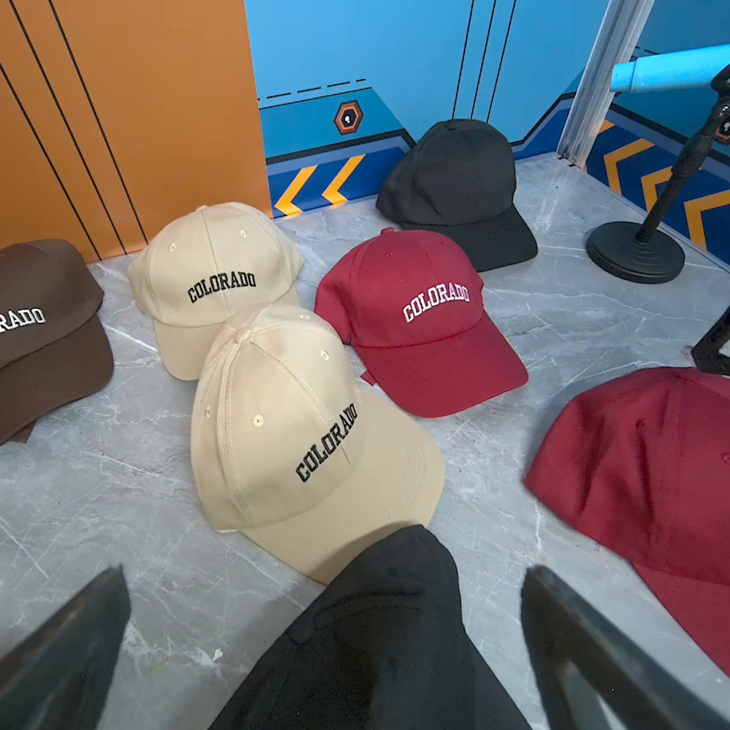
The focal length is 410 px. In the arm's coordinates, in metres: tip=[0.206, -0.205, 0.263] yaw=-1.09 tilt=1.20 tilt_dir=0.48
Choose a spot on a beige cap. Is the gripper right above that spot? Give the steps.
Beige cap: at (219, 262)
Spot straight below the gripper: (325, 684)
Offset right in the picture ≈ -0.119 m
Offset up in the picture ≈ 0.356 m
Picture right, in the arm's axes = (cos(yaw), sin(yaw)) = (cos(-1.09), sin(-1.09)) = (0.462, -0.887)
Picture up, in the arm's axes = (-sin(yaw), cos(yaw)) = (0.887, 0.462)
Move = offset right × picture right + offset up × picture up = -0.119 × (0.462, -0.887) + 0.356 × (0.887, 0.462) = (0.261, 0.270) m
Goal = tip + move = (0.206, -0.205) + (0.261, 0.270) = (0.467, 0.065) m
Distance to move = √(0.261² + 0.270²) = 0.376 m
Lined up (within 0.02 m)? 0.376 ≥ 0.02, so no
